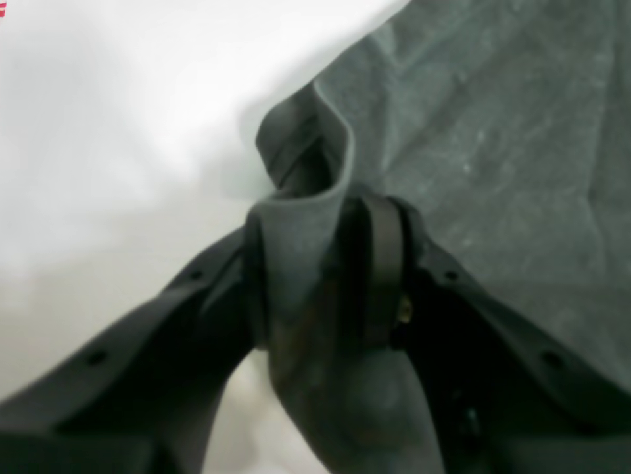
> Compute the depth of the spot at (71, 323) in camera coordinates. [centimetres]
~13 cm.
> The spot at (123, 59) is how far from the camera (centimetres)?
~13 cm.
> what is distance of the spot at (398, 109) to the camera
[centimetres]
~13 cm.
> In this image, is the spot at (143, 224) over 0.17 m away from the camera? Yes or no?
No.
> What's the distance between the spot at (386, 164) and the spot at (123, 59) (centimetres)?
~10 cm.
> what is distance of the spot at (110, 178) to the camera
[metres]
~0.13 m.
